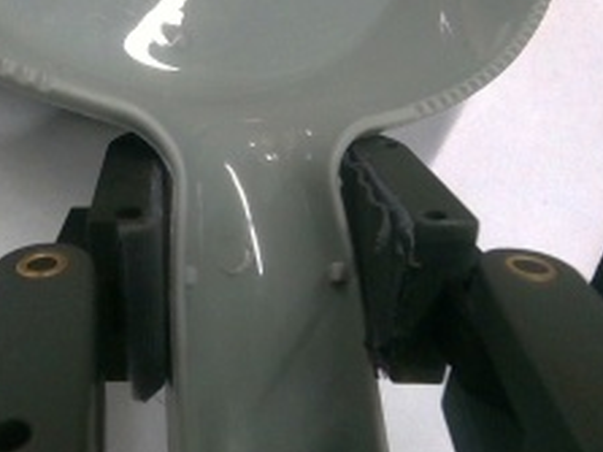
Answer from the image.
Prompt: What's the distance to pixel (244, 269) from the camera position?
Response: roughly 0.091m

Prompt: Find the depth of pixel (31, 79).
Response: roughly 0.082m

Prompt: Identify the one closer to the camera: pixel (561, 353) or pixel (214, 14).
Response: pixel (561, 353)

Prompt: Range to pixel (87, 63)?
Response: roughly 0.108m

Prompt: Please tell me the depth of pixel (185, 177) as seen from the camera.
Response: roughly 0.093m

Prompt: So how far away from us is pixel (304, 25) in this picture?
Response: roughly 0.135m

